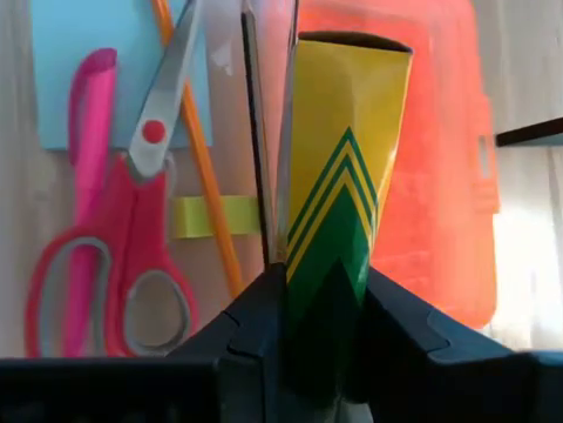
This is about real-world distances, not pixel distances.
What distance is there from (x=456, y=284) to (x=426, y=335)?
235 millimetres

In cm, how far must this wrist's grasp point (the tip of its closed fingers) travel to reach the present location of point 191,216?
10.3

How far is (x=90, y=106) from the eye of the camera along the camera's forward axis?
0.174 m

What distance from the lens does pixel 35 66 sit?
17.0 cm

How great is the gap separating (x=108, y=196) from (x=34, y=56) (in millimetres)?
69

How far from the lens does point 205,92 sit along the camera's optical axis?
0.649 feet

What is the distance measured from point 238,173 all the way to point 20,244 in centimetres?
10.6

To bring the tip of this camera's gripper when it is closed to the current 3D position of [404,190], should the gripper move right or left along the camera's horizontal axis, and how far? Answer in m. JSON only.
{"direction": "right", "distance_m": 0.071}

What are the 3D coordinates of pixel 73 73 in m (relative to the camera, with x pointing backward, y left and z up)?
(-0.174, 0.095, 0.063)

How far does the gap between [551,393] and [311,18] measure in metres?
0.236

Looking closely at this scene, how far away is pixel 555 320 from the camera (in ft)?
1.055

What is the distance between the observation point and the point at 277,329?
0.232ft

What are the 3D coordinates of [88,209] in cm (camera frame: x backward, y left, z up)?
(-17.6, 8.9, 0.1)

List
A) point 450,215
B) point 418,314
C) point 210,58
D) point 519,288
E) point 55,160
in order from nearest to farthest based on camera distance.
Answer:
1. point 418,314
2. point 55,160
3. point 210,58
4. point 450,215
5. point 519,288

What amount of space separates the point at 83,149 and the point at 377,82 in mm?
149

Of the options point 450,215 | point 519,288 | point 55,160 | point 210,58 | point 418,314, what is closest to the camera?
point 418,314

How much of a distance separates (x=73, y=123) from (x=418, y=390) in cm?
17.6

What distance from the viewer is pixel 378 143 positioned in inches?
2.85

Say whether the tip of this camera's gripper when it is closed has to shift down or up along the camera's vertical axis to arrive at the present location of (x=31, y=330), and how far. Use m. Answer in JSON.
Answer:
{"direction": "down", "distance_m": 0.033}

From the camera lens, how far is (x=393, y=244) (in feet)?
0.819

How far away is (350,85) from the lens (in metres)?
0.070

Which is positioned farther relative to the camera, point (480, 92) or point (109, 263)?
point (480, 92)

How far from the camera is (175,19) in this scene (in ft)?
0.631

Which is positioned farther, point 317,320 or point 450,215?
point 450,215

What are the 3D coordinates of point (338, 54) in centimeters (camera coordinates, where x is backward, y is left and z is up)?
(-7.0, -1.1, 2.9)

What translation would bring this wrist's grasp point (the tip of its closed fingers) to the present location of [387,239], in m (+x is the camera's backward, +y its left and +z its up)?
(-0.139, -0.058, 0.001)

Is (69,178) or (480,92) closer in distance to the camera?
(69,178)
